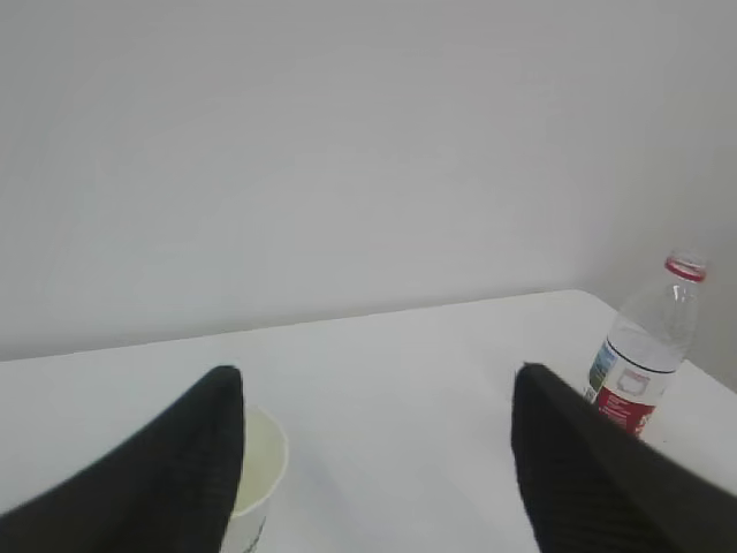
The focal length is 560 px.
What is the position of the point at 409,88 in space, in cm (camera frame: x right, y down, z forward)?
(4.0, -16.8, 56.3)

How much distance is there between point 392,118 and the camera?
0.571 meters

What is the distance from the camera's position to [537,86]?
2.059 ft

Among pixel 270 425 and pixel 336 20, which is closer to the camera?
pixel 270 425

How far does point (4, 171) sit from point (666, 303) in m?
0.530

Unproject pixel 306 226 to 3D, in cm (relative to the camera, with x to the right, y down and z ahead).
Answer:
(-6.5, -3.3, 59.2)

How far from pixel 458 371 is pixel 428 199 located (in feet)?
0.637

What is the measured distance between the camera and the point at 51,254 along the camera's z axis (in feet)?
1.607

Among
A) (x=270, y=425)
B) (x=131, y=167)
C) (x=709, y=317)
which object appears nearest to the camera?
(x=270, y=425)

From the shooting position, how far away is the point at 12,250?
47.3 centimetres

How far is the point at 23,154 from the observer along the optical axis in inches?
17.45

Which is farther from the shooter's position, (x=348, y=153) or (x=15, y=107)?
(x=348, y=153)

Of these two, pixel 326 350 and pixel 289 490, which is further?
pixel 326 350

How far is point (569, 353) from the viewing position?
27.32 inches

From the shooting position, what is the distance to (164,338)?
58.9 centimetres

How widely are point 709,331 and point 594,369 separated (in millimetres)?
639

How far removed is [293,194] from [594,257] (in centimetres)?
49.4

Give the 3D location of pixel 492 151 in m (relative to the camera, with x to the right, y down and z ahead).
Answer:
(0.141, -0.121, 0.648)

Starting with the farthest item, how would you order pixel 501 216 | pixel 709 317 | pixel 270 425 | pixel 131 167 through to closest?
pixel 709 317
pixel 501 216
pixel 131 167
pixel 270 425

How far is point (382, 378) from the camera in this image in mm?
577

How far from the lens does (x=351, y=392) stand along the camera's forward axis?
0.548 meters

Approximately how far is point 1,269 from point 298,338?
0.276 meters

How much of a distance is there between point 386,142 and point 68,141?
0.945ft
